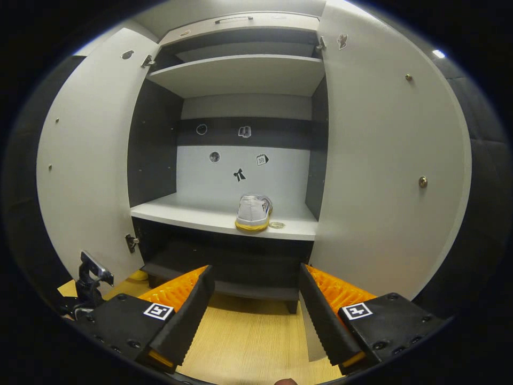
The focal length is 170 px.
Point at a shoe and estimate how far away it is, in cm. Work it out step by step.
Pixel: (255, 209)
Opposite edges: (239, 209), (269, 216)
Size in the image = sqrt((269 - 239)^2 + (216 - 209)^2) = 31 px
Physical size: about 6.2 cm
Depth = focal length * physical size / size in the image = 170 * 6.2 / 31 = 34.0 cm
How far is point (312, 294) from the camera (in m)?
0.097
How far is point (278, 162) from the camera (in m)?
0.568
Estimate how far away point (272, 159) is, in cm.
56.7
